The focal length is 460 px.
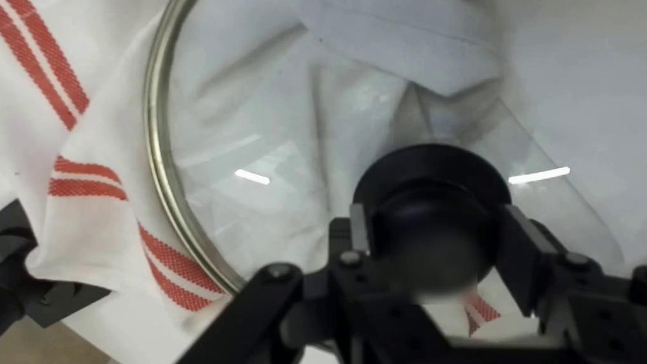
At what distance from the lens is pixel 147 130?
0.208 metres

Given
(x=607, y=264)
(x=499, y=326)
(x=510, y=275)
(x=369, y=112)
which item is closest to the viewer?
(x=510, y=275)

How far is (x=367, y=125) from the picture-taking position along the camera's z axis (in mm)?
194

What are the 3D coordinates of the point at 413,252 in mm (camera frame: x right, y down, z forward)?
(32, 25, 161)

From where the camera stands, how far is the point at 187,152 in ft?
0.702

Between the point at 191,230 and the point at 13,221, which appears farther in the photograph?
the point at 13,221

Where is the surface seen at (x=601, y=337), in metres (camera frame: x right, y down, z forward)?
(0.054, 0.030, 0.088)

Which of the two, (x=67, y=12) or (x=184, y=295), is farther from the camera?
(x=184, y=295)

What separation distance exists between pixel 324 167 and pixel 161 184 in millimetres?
77

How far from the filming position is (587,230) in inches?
8.30

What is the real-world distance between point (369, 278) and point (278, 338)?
0.027 meters

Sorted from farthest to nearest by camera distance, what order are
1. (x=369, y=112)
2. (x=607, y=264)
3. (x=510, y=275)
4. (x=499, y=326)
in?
(x=499, y=326) > (x=607, y=264) > (x=369, y=112) > (x=510, y=275)

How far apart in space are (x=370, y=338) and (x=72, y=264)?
0.712 feet

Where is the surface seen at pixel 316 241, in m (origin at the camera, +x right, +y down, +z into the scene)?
(-0.003, 0.029, 0.223)

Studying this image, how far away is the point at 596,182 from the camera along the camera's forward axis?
0.198m

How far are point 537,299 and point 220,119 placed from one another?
0.468 feet

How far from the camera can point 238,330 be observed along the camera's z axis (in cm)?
9.7

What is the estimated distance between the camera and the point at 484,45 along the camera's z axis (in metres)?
0.175

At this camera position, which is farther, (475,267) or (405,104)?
(405,104)

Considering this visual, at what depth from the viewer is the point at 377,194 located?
0.177 meters

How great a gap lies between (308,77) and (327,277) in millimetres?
93

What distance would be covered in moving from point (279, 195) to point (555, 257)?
0.124 meters

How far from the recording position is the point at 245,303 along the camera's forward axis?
10.6 centimetres
